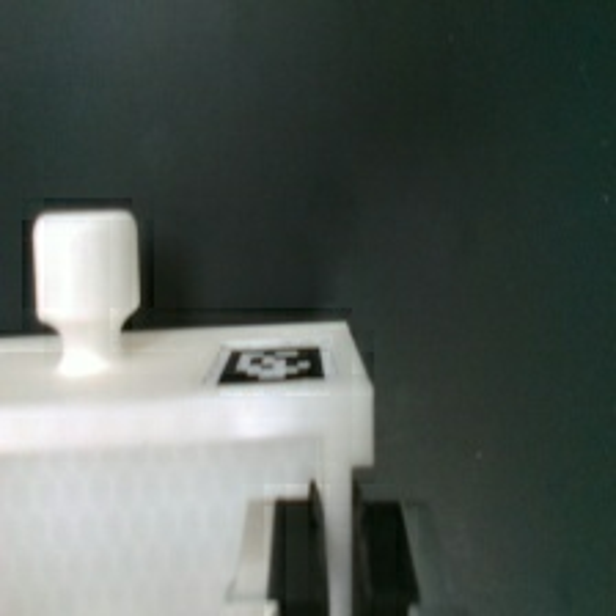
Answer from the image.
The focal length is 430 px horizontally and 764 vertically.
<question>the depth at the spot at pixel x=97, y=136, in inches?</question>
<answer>Approximately 4.5 inches.</answer>
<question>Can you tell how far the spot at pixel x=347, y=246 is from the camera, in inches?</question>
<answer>4.9 inches.</answer>
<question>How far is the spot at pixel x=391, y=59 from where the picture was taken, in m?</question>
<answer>Looks like 0.122 metres.</answer>
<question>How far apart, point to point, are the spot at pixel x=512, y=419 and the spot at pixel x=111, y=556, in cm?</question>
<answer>11.5 centimetres or so.</answer>
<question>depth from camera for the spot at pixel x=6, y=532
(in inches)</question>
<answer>That's 3.5 inches.</answer>
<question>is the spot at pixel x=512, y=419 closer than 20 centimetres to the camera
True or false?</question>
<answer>True</answer>
